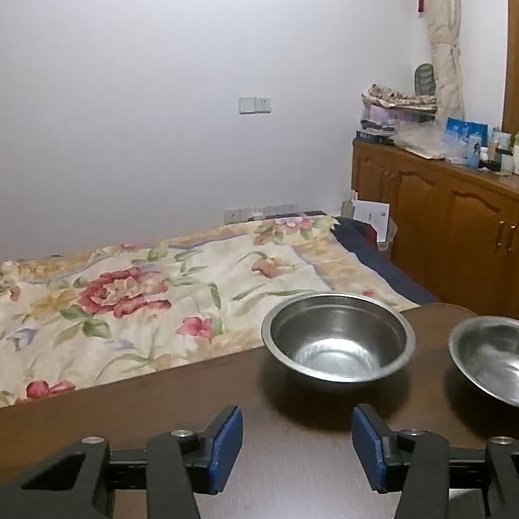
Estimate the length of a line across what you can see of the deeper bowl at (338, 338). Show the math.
Physical span ≈ 13.0 cm
Edges: (261, 327), (415, 350)
Span in the image = √((415 − 261)² + (350 − 327)²) = 156 px
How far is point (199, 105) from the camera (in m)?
1.764
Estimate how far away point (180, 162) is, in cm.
187.5
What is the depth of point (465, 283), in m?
1.635
